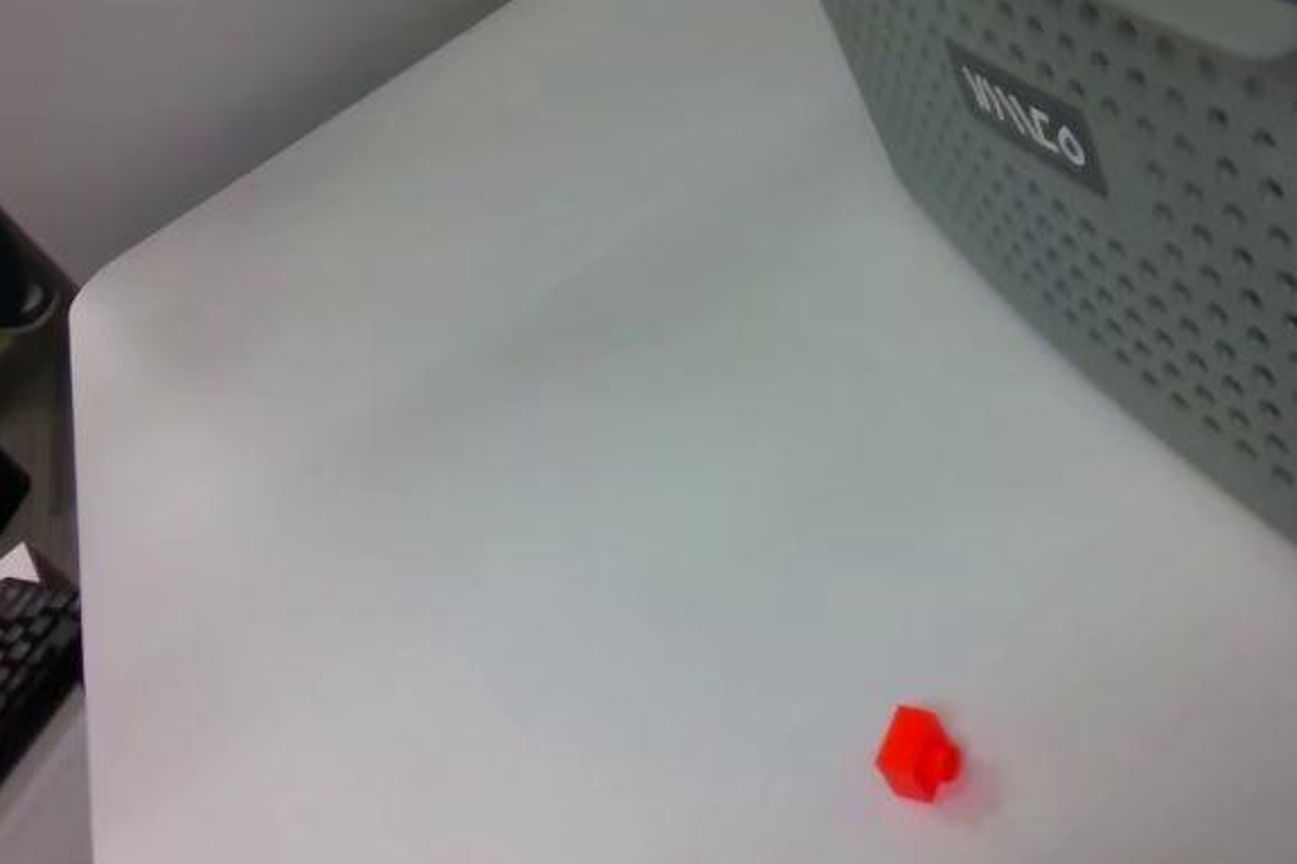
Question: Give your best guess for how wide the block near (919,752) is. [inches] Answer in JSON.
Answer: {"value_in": 0.7}

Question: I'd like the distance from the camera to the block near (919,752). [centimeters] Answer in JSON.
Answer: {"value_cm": 30.5}

